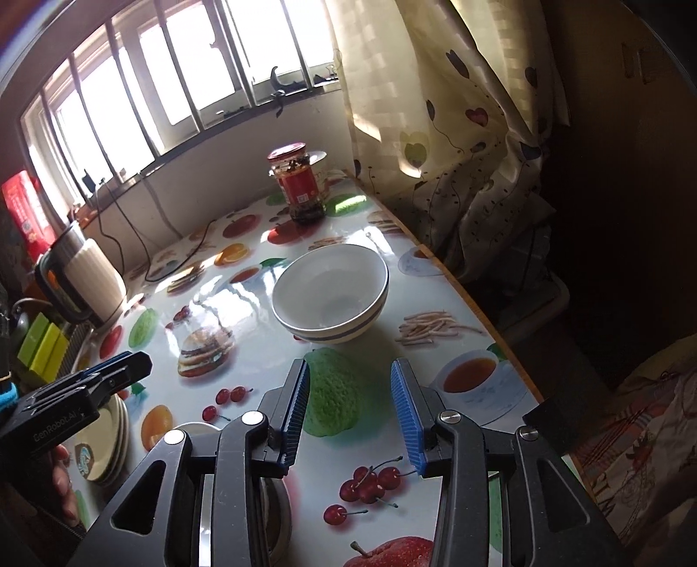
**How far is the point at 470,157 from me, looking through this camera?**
roughly 43.8 centimeters

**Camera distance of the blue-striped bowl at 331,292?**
roughly 27.5 centimeters

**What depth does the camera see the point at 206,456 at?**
roughly 6.1 centimeters

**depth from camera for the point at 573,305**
roughly 59.9 centimeters

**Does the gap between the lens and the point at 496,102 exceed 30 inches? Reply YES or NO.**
NO

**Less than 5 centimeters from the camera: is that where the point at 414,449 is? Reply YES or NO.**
NO

